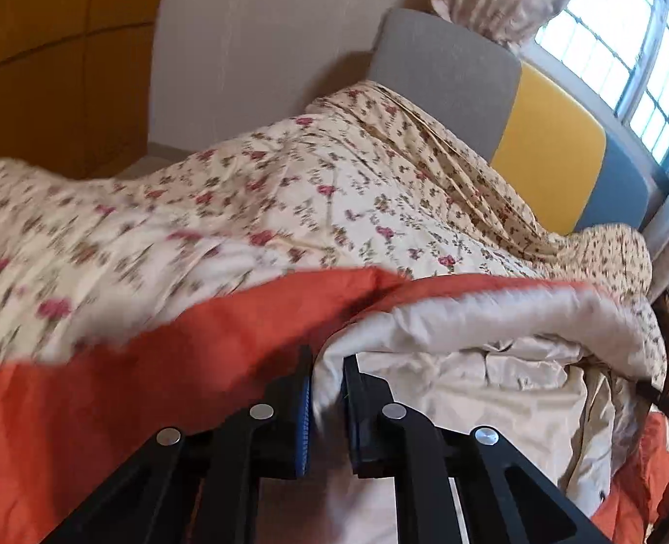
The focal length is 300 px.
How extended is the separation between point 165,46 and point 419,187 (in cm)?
124.1

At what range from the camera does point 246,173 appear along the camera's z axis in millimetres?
411

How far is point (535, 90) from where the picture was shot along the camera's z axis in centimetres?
56.0

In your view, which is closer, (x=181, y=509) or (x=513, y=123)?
(x=181, y=509)

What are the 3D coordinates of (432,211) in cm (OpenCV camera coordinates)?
(23.8, -14.7, 69.5)

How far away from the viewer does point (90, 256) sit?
171mm

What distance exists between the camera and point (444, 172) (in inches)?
26.68

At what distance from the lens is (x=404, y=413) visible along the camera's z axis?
2.82 inches

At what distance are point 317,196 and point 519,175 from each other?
628mm

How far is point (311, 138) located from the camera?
44.7 centimetres

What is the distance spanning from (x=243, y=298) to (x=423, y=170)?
648 mm

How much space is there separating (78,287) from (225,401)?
0.143 m

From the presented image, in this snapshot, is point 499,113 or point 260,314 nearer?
point 260,314

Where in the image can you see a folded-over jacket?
(473, 369)

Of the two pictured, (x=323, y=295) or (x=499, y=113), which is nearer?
(x=323, y=295)

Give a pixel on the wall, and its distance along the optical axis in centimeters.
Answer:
[253,41], 85.9 centimeters

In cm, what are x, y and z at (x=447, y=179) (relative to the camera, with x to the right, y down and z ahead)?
(27.9, -22.8, 68.4)

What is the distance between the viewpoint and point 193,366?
0.403 ft

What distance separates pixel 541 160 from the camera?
0.637m
